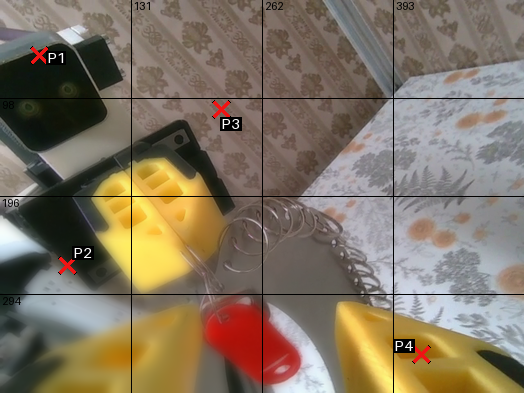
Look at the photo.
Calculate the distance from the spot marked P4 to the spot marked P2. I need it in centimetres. 17.4 cm
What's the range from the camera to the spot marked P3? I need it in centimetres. 76.5 cm
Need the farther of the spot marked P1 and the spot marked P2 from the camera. The spot marked P2
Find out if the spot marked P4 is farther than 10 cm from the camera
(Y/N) N
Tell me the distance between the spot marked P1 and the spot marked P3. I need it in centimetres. 64.3 cm
